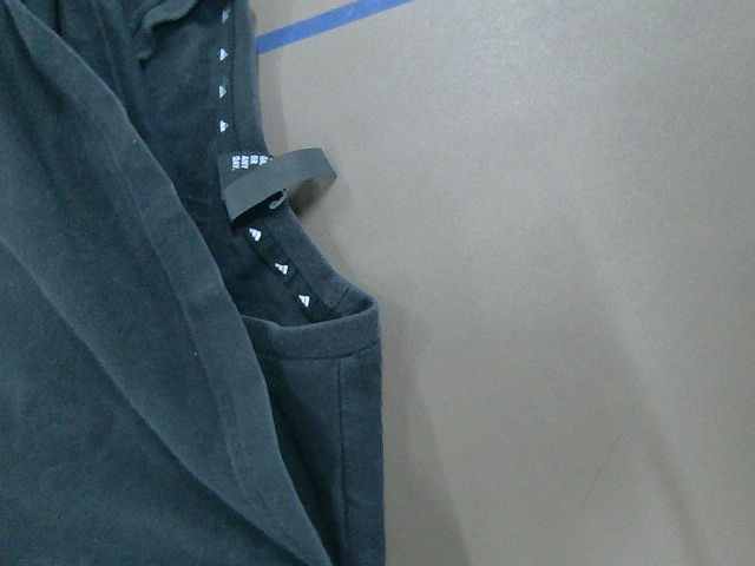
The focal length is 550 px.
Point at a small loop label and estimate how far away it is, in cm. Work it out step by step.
Position in the image: (273, 179)
Edges: (222, 189), (325, 157)
Apparent size = sqrt((325 - 222)**2 + (189 - 157)**2) = 108 px
True size ~ 4.9 cm
Depth = focal length * true size / apparent size = 550 * 4.9 / 108 = 25.0 cm
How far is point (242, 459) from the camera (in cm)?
20.8
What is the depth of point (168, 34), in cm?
27.7
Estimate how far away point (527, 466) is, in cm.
22.2
